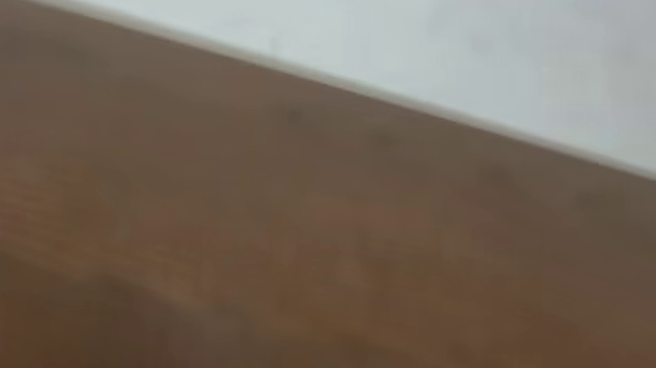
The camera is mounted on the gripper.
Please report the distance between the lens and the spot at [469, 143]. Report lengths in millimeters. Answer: 575 mm
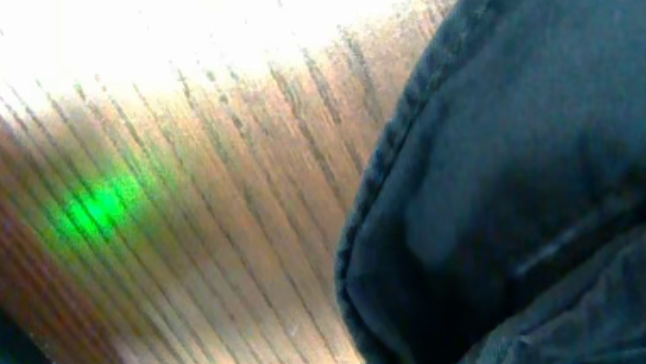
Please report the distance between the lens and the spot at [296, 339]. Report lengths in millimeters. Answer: 111 mm
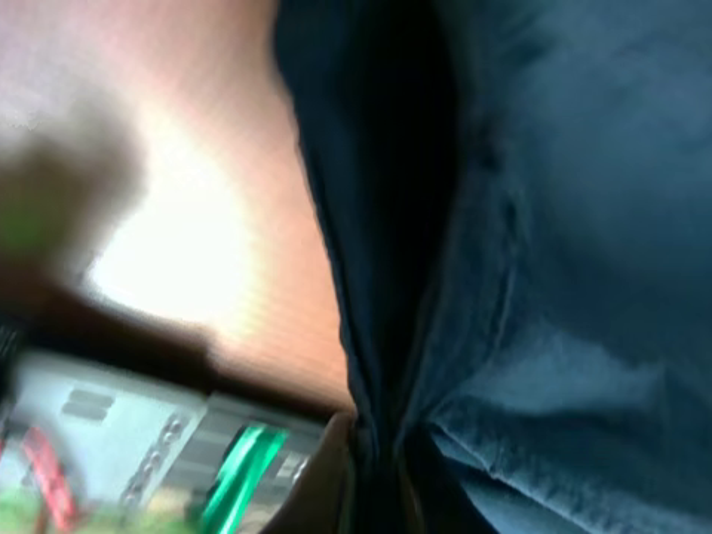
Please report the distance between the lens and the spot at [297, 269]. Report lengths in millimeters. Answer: 224 mm
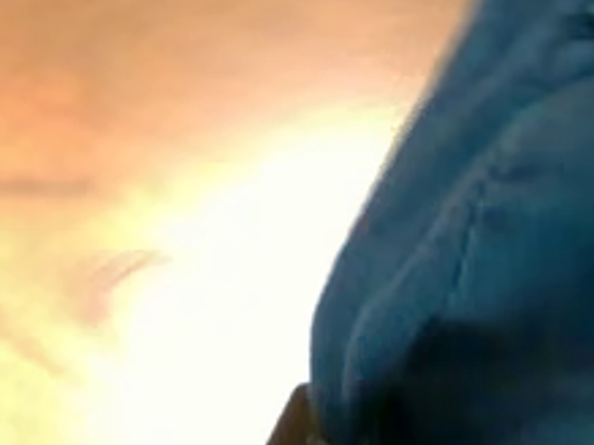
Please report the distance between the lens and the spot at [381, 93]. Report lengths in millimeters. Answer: 276 mm
